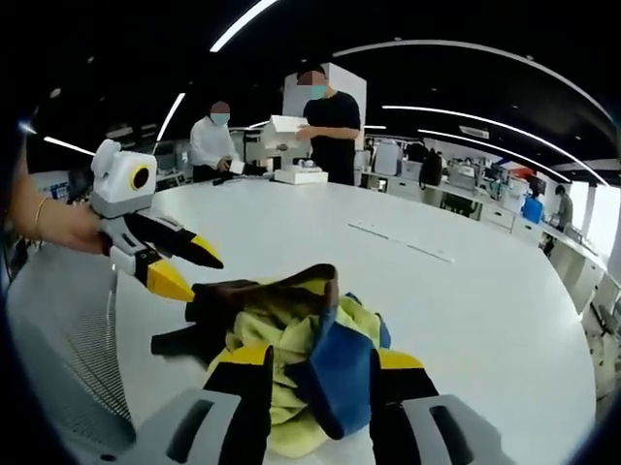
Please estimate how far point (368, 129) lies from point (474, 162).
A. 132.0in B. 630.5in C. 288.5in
A
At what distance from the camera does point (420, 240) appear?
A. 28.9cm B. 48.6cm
B
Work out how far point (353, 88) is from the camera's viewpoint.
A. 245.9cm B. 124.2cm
A
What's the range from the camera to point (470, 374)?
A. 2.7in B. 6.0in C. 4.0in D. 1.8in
B
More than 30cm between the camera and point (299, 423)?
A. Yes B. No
B
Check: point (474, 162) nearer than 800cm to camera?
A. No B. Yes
B
